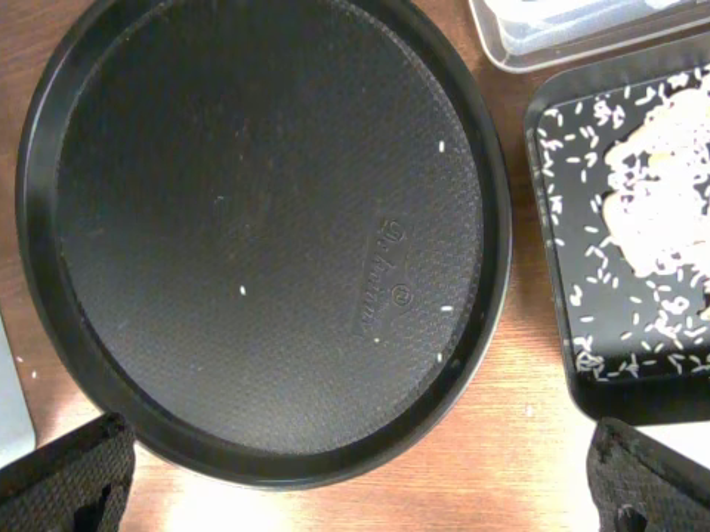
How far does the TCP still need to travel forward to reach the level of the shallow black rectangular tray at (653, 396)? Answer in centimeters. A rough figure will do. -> 14cm
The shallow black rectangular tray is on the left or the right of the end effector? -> right
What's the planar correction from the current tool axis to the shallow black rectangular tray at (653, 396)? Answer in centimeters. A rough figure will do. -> right 16cm, down 11cm
